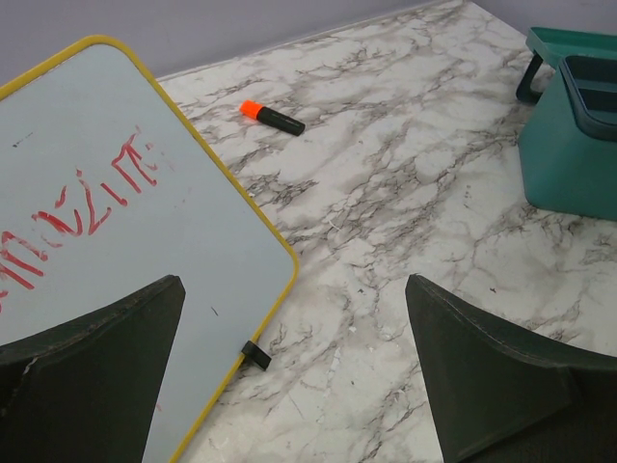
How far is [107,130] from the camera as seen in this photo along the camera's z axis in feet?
0.918

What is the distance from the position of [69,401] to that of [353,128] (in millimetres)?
553

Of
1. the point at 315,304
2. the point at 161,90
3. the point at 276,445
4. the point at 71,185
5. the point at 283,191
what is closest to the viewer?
the point at 71,185

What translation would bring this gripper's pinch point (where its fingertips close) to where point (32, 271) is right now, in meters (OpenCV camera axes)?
(-0.179, 0.005, 0.099)

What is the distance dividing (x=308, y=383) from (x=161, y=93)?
0.297 metres

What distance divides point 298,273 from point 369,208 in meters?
0.132

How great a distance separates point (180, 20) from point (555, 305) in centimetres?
67.6

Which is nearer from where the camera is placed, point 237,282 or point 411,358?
point 237,282

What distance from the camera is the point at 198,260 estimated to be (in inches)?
13.06

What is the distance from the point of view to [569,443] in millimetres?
60

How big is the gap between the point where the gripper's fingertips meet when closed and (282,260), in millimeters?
250

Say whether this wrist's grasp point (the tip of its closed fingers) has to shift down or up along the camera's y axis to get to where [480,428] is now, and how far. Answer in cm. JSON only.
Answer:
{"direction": "down", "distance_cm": 2.5}

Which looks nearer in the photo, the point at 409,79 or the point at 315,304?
the point at 315,304

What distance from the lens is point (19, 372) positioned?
0.218ft

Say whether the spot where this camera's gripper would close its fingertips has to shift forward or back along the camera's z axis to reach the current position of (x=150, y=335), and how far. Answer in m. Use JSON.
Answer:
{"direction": "back", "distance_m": 0.029}

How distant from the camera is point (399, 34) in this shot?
73.8 cm

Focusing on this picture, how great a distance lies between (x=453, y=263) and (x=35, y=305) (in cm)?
40.8

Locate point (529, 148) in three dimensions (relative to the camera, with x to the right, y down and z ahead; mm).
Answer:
(302, -122, 519)

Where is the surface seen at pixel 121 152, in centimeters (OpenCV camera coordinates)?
(-14.5, -6.4, 28.8)

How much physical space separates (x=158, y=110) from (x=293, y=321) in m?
0.244

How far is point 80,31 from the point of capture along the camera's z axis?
55.0 centimetres

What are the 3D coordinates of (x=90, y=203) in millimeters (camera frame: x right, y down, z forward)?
(-161, -24, 272)

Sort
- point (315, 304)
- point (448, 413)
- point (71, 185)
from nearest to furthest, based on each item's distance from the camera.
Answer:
point (448, 413)
point (71, 185)
point (315, 304)

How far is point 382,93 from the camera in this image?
63.2 cm

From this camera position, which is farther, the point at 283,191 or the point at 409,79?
the point at 409,79

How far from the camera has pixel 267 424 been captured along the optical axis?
1.158 feet

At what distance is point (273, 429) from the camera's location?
1.151 feet
